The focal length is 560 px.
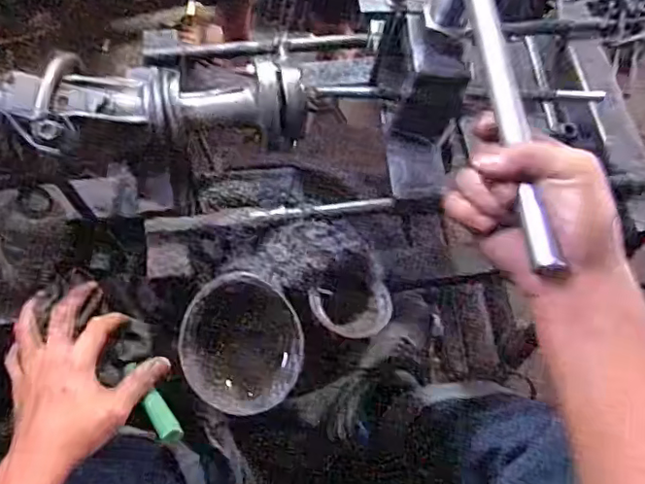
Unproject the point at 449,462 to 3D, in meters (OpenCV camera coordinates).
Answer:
(0.168, 0.294, 0.762)

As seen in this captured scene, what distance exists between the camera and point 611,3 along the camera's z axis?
5.175ft

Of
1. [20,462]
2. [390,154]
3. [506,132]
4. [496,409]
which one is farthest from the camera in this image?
[496,409]

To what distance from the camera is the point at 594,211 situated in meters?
0.330

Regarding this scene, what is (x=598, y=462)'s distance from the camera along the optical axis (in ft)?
1.122

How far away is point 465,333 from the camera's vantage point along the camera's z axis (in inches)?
33.99

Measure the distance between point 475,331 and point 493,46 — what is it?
54.2cm

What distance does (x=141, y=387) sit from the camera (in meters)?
0.492

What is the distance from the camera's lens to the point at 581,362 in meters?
0.348

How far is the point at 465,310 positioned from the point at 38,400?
617 millimetres

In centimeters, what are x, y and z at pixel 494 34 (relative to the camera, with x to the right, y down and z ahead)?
(11.9, -14.4, 39.7)

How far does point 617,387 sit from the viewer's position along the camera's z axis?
0.342m

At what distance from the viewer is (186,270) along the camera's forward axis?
53.6 centimetres

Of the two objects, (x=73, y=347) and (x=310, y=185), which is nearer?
(x=73, y=347)

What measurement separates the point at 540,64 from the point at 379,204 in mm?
331

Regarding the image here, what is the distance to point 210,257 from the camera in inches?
21.26

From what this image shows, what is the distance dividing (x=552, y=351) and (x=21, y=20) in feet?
5.330

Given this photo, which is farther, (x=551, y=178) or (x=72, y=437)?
(x=72, y=437)

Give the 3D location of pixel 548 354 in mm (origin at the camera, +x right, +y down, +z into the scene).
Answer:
(139, 69, 356)

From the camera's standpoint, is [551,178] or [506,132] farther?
[506,132]

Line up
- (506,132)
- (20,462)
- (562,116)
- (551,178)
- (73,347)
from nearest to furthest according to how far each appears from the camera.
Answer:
(551,178) < (506,132) < (20,462) < (73,347) < (562,116)

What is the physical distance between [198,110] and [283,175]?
0.201 m

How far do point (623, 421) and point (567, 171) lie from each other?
0.486 feet
